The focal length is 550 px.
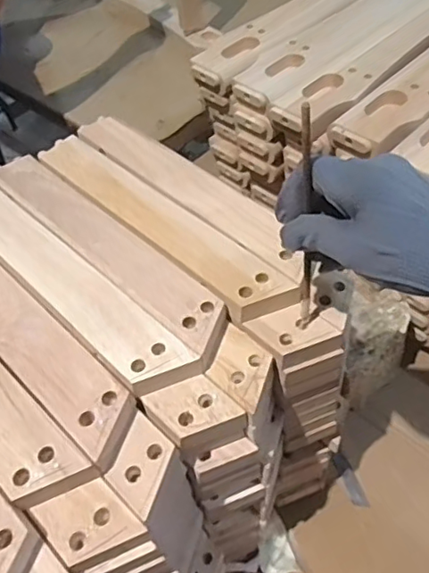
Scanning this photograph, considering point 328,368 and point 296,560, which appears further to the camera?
point 296,560

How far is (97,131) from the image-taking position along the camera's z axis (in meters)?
0.561

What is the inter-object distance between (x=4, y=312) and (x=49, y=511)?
147 millimetres

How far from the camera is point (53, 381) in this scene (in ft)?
1.257

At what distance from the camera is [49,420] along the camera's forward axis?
0.366m

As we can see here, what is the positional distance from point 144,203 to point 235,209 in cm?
8.3

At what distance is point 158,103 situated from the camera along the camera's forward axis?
0.980 metres

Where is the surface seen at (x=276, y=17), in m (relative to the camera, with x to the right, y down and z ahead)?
(0.086, -0.377, 0.740)

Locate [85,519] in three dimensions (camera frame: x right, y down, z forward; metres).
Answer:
(-0.077, 0.138, 0.348)

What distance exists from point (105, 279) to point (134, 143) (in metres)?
0.170

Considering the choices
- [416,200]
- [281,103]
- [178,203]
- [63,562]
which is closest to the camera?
[416,200]

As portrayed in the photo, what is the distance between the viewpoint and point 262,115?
64.1 centimetres

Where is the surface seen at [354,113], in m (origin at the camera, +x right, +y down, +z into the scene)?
(0.153, -0.188, 0.581)

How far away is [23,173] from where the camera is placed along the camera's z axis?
0.528m

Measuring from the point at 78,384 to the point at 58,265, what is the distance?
0.112 meters

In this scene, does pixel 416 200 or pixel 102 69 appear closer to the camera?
pixel 416 200

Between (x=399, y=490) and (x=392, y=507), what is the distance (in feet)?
0.066

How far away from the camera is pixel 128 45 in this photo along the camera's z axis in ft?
3.756

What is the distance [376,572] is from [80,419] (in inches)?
15.87

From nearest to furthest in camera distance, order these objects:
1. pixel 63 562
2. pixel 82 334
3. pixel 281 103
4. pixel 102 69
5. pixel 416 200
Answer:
pixel 416 200, pixel 63 562, pixel 82 334, pixel 281 103, pixel 102 69

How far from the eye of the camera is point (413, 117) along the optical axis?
0.565 m

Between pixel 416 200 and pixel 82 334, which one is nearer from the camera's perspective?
pixel 416 200

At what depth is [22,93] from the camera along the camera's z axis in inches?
41.99
